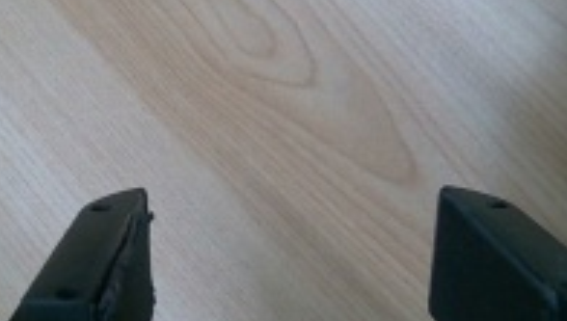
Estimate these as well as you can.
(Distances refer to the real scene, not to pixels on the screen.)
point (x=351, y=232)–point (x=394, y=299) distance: 2.0 centimetres.
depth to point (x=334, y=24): 17.4 centimetres.
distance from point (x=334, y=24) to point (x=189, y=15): 4.1 centimetres.
